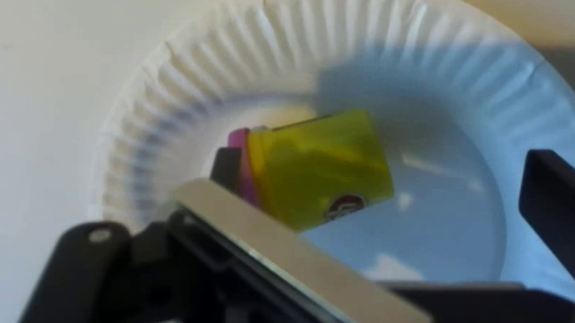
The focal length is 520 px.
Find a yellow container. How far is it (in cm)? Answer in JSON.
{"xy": [316, 158], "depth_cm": 18.8}
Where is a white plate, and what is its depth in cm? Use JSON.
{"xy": [345, 42], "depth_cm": 21.3}
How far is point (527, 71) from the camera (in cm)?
19.6
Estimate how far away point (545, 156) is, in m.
0.140
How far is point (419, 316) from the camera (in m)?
0.075
